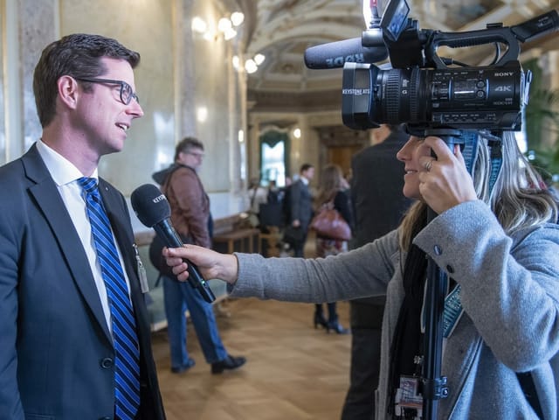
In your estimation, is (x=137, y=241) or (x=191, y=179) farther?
(x=137, y=241)

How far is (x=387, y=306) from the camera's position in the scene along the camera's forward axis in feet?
4.42

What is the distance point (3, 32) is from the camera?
3172 millimetres

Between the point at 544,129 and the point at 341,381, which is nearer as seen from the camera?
the point at 341,381

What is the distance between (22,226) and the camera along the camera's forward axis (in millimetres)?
1192

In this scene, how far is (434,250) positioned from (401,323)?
0.29 metres

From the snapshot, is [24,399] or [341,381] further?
[341,381]

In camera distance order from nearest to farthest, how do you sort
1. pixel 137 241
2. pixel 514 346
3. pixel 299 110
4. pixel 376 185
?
pixel 514 346
pixel 376 185
pixel 137 241
pixel 299 110

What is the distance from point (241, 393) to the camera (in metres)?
3.65

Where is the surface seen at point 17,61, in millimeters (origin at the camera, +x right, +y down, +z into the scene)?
(-1582, -892, 3230)

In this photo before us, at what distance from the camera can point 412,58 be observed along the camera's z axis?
1078 millimetres

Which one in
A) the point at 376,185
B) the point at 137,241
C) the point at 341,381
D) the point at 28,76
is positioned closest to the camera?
the point at 376,185

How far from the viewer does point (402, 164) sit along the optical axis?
2.63 metres

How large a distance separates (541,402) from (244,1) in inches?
339

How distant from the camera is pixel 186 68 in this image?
585cm

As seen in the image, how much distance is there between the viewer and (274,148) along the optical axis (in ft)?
62.8

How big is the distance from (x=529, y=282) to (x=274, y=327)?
459 centimetres

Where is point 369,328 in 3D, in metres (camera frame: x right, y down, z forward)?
(0.43, 0.57, 2.57)

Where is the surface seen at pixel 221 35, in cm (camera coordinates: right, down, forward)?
(-80, -240, 738)

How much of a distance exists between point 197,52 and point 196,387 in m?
4.07

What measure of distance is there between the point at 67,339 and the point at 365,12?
98 centimetres

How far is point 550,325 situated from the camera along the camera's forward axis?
3.08ft

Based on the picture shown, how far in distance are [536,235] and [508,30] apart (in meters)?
0.41
